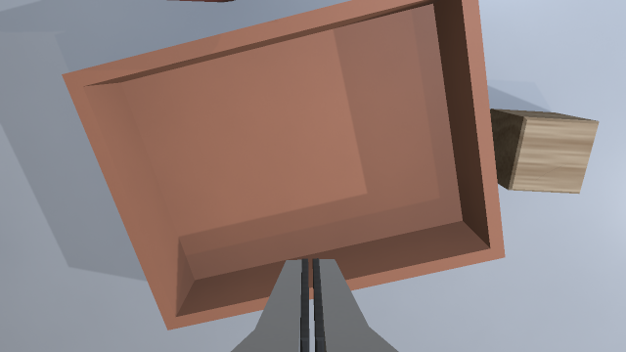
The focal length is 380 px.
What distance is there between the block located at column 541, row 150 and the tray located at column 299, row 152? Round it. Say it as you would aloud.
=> Twelve centimetres
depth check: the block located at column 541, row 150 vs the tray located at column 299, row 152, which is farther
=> The tray
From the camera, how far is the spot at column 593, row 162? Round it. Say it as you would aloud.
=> Twenty-one centimetres
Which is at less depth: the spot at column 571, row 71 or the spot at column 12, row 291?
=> The spot at column 571, row 71
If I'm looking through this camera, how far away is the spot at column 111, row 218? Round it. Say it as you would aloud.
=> Twenty-two centimetres
